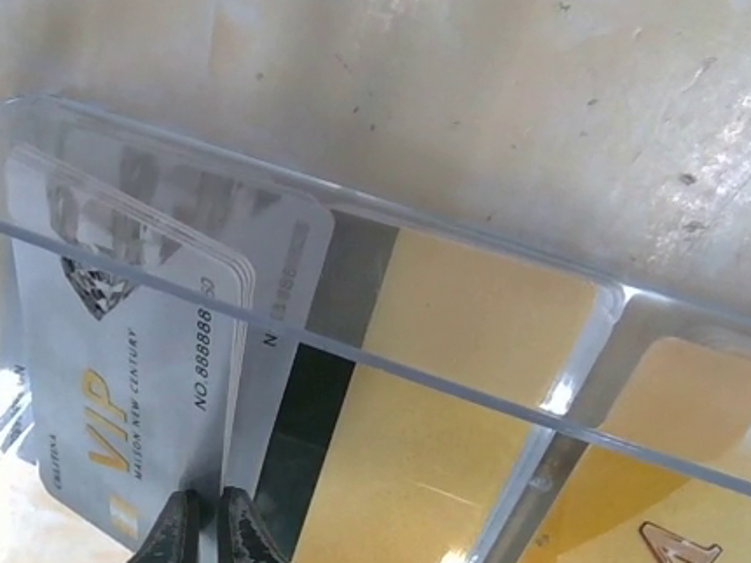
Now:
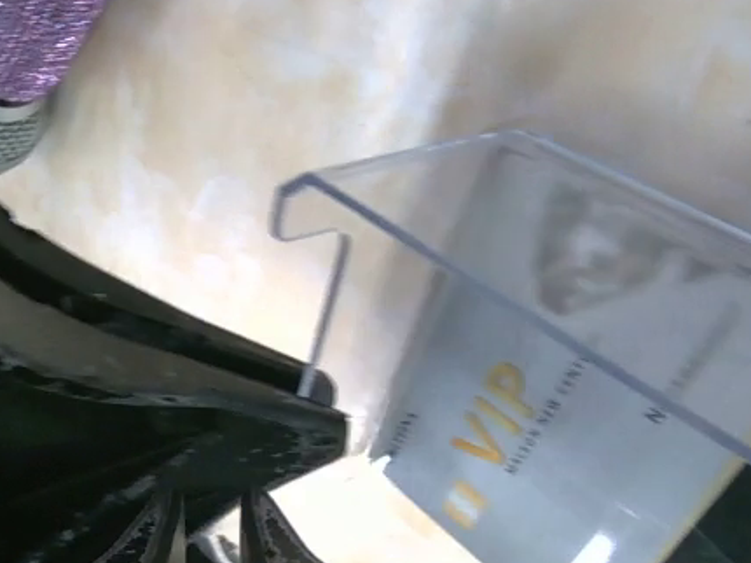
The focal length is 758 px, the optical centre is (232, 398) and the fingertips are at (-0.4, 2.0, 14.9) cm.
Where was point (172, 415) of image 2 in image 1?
out of view
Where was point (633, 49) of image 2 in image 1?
[150, 14]
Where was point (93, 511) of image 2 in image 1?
out of view
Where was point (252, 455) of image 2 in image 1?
out of view
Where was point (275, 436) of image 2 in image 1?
out of view
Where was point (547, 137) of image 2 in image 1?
[73, 98]
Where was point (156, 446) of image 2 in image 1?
out of view
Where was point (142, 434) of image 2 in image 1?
out of view
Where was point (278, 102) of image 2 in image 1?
out of view
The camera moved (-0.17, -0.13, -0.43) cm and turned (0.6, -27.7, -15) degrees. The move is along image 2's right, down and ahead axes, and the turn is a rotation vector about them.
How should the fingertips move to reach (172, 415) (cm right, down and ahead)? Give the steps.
Same point in image 1: out of view, so can't triangulate
Depth by eye ≈ 13.9 cm
Right of the camera = (x − centre x) × depth / focal length = (172 − 232) × 13.9 / 758 = -1.1 cm
Down from the camera = (y − centre y) × depth / focal length = (415 − 398) × 13.9 / 758 = 0.3 cm
From the fingertips = (right, down, depth) − fingertips = (-1.1, 0.3, 13.9) − (-0.4, 2.0, 14.9) = (-0.7, -1.7, -1.0) cm
Between the fingers? no
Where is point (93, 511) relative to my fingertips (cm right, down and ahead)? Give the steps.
Same point in image 1: out of view, so can't triangulate
Depth by eye ≈ 13.9 cm
Right of the camera = (x − centre x) × depth / focal length = (93 − 232) × 13.9 / 758 = -2.5 cm
Down from the camera = (y − centre y) × depth / focal length = (511 − 398) × 13.9 / 758 = 2.1 cm
From the fingertips = (right, down, depth) − fingertips = (-2.5, 2.1, 13.9) − (-0.4, 2.0, 14.9) = (-2.1, 0.1, -1.0) cm
Between the fingers? maybe
